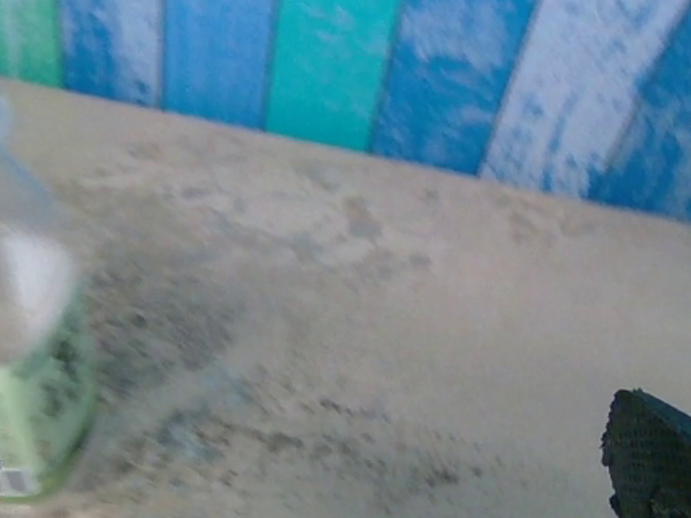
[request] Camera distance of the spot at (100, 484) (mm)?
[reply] About 290 mm from the camera.
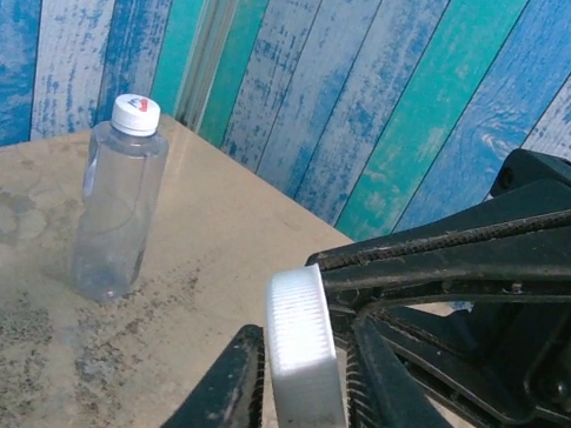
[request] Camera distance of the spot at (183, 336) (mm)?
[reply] About 414 mm from the camera.
